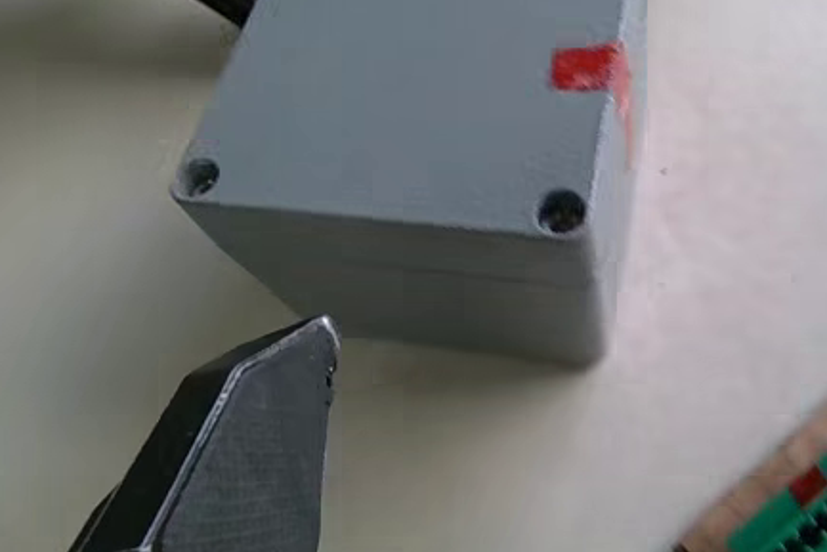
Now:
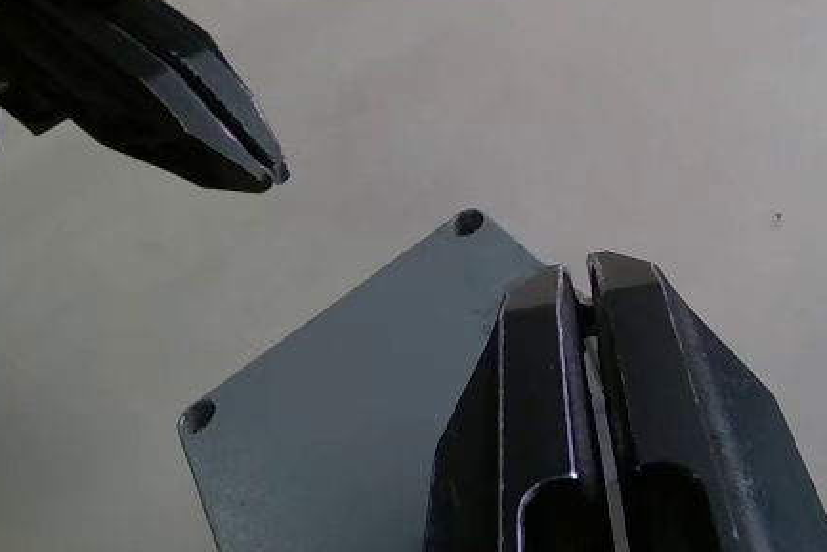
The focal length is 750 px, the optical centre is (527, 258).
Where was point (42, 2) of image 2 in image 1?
moved
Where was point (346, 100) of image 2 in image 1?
out of view
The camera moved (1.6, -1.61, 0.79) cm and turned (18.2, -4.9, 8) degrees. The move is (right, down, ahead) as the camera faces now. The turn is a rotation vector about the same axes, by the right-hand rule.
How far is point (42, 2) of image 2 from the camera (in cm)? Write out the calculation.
Match in image 1: it moved, so can't triangulate
Depth by eye ≈ 16.1 cm
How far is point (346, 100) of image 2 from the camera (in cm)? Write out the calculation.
Match in image 1: out of view, so can't triangulate
Depth by eye ≈ 30.7 cm
